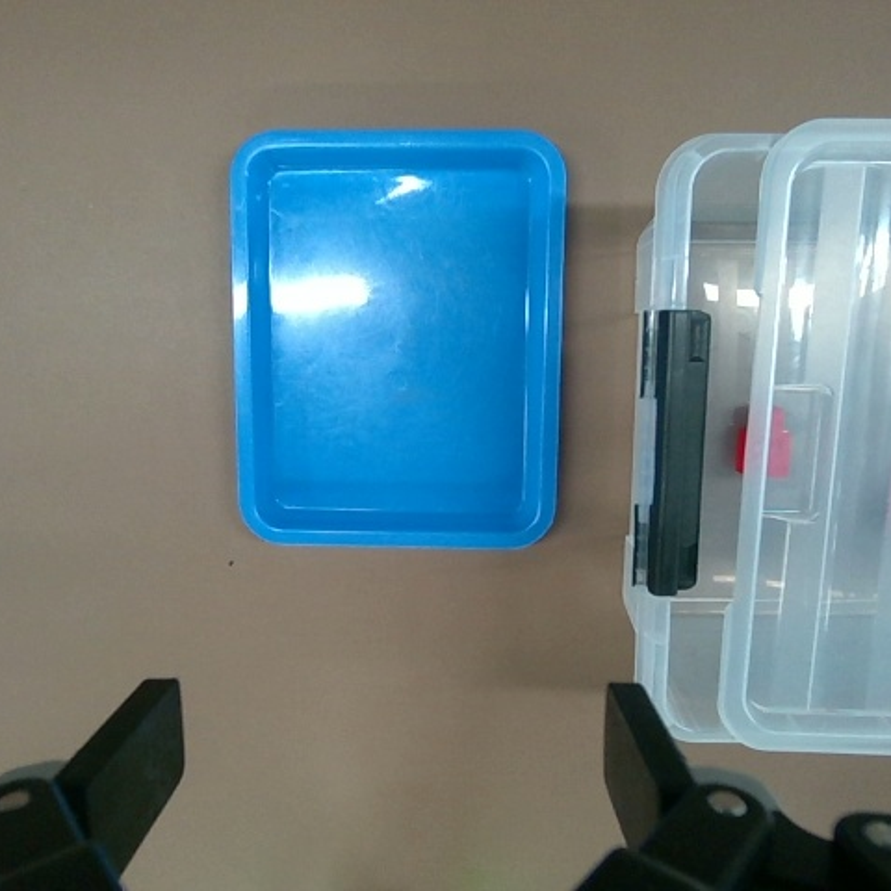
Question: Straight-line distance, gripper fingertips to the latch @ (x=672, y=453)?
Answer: 32.3 centimeters

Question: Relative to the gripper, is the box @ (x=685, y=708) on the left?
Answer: no

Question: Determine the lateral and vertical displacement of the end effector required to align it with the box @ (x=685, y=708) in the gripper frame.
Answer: right 18.1 centimeters, down 14.2 centimeters

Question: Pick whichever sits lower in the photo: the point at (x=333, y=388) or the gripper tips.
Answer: the gripper tips

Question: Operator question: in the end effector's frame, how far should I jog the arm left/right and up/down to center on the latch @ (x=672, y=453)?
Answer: right 15.4 centimeters, up 3.8 centimeters

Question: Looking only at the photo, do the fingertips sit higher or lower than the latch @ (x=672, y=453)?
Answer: lower

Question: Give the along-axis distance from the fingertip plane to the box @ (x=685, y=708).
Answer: 32.0 centimeters

